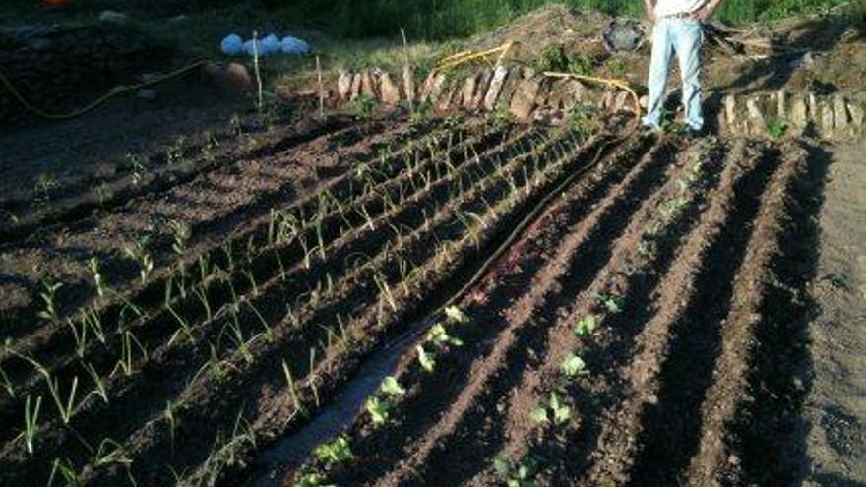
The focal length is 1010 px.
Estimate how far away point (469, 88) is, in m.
9.03
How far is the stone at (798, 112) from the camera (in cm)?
790.6
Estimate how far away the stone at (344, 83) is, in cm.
936.7
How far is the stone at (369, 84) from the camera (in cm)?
935.9
